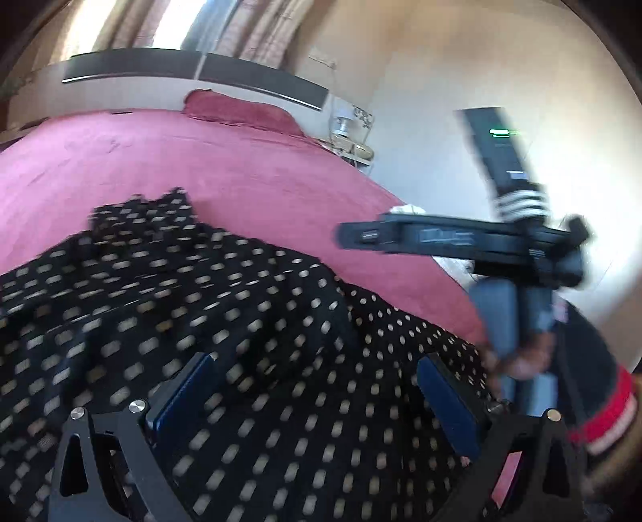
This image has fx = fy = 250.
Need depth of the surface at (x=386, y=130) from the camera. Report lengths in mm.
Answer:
1573 mm
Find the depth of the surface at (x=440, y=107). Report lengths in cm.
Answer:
123.1 cm
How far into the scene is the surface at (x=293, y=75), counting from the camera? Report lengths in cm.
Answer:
118.8 cm
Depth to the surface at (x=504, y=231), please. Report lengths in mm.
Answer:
85 mm
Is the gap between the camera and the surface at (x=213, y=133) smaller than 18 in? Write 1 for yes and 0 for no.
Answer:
0
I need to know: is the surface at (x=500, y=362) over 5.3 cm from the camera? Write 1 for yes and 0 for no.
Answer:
1
